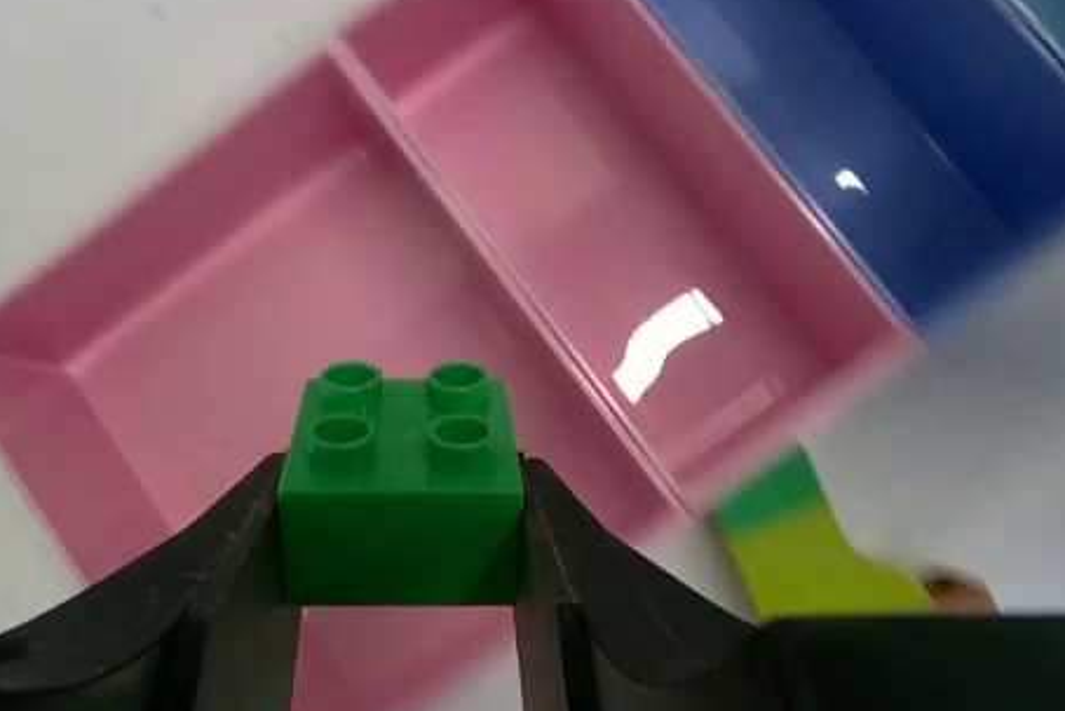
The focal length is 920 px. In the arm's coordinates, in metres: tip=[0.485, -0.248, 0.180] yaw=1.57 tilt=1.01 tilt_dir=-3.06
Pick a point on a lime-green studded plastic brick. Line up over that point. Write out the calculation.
Lime-green studded plastic brick: pixel (402, 486)
Where the gripper would land: (408, 474)
Offset right in the image ≈ 0.004 m
Offset up in the image ≈ -0.002 m
Image right, in the arm's axes = (cos(yaw), sin(yaw)) = (cos(1.57), sin(1.57)) = (0.001, 1.000)
Image up, in the arm's axes = (-sin(yaw), cos(yaw)) = (-1.000, 0.001)
Move = offset right × image right + offset up × image up = 0.004 × (0.001, 1.000) + (-0.002) × (-1.000, 0.001) = (0.002, 0.004) m
Target = tip + move = (0.485, -0.248) + (0.002, 0.004) = (0.487, -0.244) m
Distance to move = √(0.002² + 0.004²) = 0.004 m
Lined up before moving (within 0.02 m)? 0.004 < 0.02, so yes
